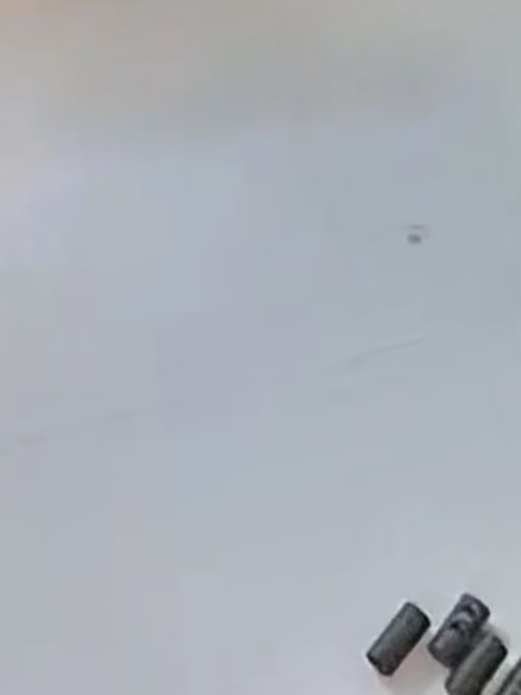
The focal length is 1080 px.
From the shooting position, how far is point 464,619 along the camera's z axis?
0.979ft

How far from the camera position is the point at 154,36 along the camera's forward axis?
1.402 feet

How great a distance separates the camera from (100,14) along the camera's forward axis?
44.4 cm

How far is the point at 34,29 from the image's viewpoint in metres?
0.446
